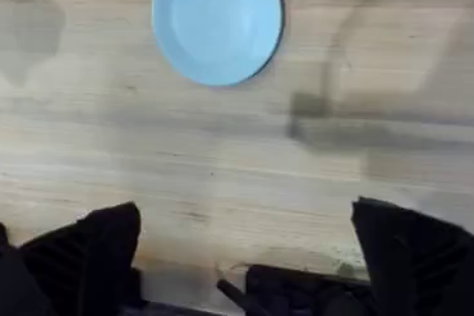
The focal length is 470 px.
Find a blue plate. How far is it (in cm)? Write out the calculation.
Location: (216, 17)
Endpoints: (151, 20), (284, 20)
Size in pixels = 284 − 151 = 133 px
Real size ≈ 11.7 cm
Distance = focal length × real size / size in pixels = 470 × 11.7 / 133 = 41.3 cm
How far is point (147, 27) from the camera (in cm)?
41.9
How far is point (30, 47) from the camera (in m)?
0.460
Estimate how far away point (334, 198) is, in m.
0.422
